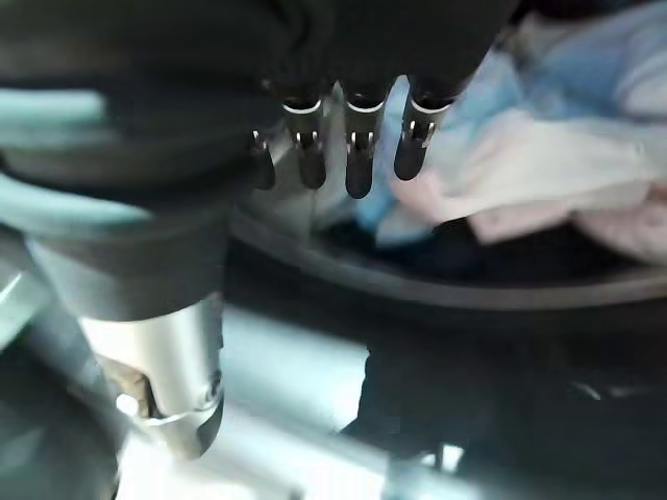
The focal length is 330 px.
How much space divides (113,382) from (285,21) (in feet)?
0.258

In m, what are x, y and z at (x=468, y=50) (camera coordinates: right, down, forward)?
(0.029, -0.042, 0.064)

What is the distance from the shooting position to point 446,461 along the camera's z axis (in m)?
0.167

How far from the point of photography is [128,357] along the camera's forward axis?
6.9 cm

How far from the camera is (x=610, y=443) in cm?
15.8

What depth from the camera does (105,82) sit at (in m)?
0.039

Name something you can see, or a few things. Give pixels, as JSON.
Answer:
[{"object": "clothes", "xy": [563, 156]}]

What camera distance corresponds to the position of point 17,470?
128 millimetres

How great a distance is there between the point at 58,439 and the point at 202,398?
10.7cm

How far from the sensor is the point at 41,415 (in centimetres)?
13.7

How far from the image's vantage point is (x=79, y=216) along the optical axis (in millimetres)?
48

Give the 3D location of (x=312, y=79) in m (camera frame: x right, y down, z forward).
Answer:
(-0.001, -0.037, 0.066)

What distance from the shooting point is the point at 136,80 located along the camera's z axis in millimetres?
41

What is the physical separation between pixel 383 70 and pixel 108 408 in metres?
0.181

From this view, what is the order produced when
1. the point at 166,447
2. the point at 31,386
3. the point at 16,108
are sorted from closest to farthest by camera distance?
the point at 16,108, the point at 166,447, the point at 31,386

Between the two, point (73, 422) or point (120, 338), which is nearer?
point (120, 338)

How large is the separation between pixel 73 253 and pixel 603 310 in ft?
0.772

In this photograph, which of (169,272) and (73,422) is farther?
(73,422)
